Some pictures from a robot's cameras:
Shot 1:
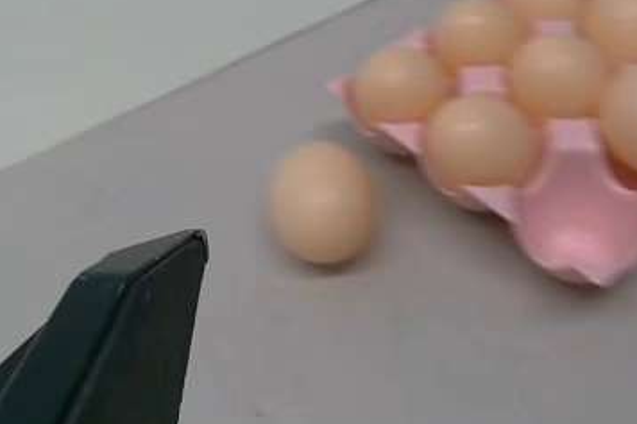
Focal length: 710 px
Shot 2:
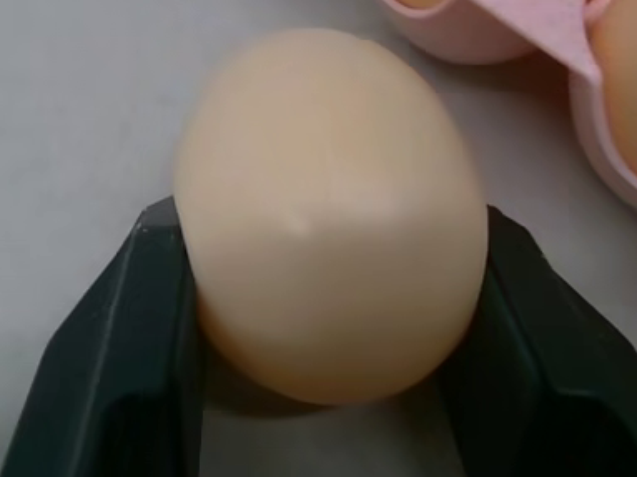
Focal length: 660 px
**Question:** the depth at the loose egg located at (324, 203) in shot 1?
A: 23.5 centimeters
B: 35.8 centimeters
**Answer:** A

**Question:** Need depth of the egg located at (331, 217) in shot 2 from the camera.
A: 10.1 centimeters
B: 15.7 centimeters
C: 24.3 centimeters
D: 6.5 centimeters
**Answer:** D

